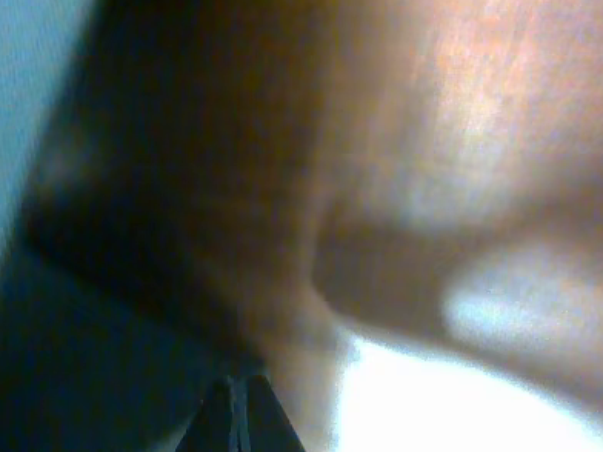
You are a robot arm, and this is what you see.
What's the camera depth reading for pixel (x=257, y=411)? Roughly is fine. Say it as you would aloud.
eight centimetres

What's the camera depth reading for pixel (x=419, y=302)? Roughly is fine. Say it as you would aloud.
ten centimetres

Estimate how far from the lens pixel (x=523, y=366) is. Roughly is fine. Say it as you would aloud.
nine centimetres

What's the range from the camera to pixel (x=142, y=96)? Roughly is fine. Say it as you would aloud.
thirteen centimetres

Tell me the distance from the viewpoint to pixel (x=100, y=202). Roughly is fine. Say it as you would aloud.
fifteen centimetres

